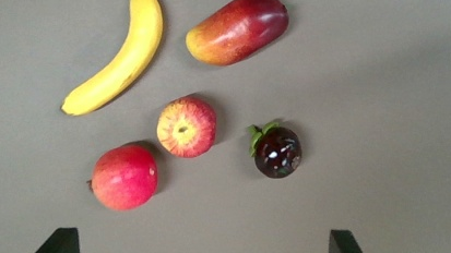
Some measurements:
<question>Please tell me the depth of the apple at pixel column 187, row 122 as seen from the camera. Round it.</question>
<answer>48 centimeters</answer>
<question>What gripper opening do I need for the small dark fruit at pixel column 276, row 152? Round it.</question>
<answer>6 centimeters</answer>
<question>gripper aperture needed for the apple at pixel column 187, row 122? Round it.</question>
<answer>7 centimeters</answer>
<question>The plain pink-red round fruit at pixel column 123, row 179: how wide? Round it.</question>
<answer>8 centimeters</answer>
